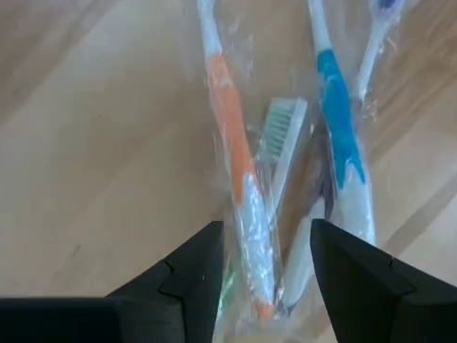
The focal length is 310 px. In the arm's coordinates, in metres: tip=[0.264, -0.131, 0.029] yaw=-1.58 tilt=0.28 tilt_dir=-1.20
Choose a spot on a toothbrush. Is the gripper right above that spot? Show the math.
Toothbrush: pixel (252, 228)
Where the gripper would land: (247, 199)
Error right in the image ~ 0.003 m
Error up in the image ~ -0.015 m
Image right, in the arm's axes = (cos(yaw), sin(yaw)) = (cos(-1.58), sin(-1.58)) = (-0.009, -1.000)
Image up, in the arm's axes = (-sin(yaw), cos(yaw)) = (1.000, -0.009)
Move = error right * image right + error up * image up = 0.003 * (-0.009, -1.000) + (-0.015) * (1.000, -0.009) = (-0.015, -0.003) m
New position = tip + move = (0.264, -0.131) + (-0.015, -0.003) = (0.249, -0.134) m
Distance to move = sqrt((-0.015)**2 + (-0.003)**2) = 0.015 m
Lined up (within 0.02 m)? 0.015 < 0.02, so yes
